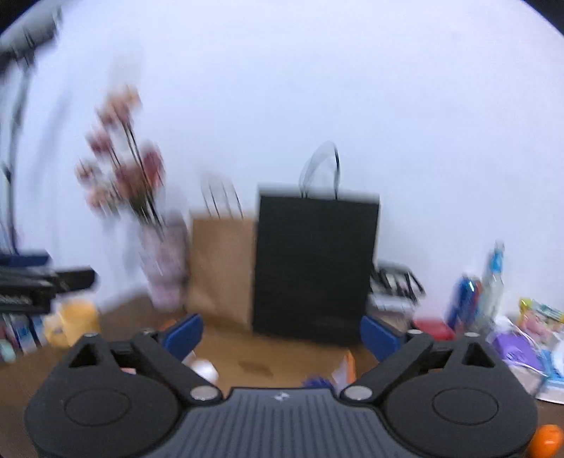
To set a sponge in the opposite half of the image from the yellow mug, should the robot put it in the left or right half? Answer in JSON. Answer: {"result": "right"}
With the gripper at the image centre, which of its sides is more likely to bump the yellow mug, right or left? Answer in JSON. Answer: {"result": "left"}
